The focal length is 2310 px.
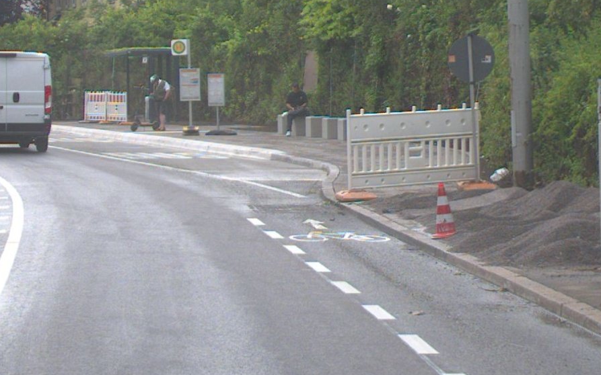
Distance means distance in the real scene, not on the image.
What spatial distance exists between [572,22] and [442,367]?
17.6 metres

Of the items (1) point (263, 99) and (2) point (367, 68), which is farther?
(1) point (263, 99)

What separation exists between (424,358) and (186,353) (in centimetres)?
136

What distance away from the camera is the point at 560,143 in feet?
92.4

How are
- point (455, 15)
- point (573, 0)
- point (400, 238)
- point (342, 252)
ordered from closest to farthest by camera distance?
point (342, 252) < point (400, 238) < point (573, 0) < point (455, 15)

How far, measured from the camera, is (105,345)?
525 inches

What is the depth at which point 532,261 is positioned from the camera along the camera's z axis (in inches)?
741

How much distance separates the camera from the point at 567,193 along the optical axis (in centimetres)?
2352

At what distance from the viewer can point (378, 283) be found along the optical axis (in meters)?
18.1

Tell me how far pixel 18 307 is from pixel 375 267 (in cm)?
463

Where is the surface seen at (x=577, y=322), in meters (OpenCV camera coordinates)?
(1.84, 0.89, 15.39)

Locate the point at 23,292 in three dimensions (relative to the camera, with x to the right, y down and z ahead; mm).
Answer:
(-2035, 763, 16943)

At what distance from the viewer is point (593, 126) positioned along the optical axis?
2600cm

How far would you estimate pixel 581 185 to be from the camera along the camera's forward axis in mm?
23356

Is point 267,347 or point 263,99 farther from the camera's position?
point 263,99

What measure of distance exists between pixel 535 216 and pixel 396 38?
3328 centimetres

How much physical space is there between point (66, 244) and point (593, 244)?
17.8ft

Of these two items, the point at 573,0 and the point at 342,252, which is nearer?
the point at 342,252

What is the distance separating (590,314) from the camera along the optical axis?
15.0m

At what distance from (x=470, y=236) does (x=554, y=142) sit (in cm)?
680

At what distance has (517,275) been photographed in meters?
17.9

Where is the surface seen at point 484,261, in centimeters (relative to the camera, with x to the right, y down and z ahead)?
(154, 61, 1942)

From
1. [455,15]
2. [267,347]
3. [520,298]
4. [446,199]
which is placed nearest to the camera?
[267,347]
